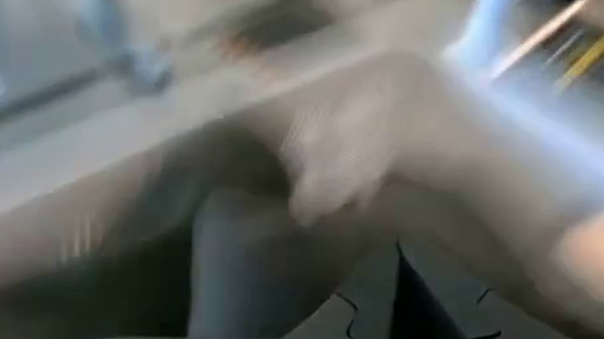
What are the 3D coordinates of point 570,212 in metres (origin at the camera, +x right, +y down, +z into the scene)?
(0.256, 0.041, 0.382)

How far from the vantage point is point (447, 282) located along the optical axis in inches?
2.89

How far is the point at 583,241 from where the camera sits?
14.22 inches

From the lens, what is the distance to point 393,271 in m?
0.081

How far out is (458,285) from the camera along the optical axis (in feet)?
0.236

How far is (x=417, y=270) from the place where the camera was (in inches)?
3.17

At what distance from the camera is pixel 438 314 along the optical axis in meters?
0.067

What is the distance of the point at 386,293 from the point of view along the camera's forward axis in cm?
7.1

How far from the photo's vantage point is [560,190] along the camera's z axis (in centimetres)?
39.6

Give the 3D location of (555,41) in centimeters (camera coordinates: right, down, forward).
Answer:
(33.9, -17.2, 54.2)

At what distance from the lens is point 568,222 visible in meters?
0.374

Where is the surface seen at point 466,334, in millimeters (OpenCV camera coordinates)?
(23, 23, 56)
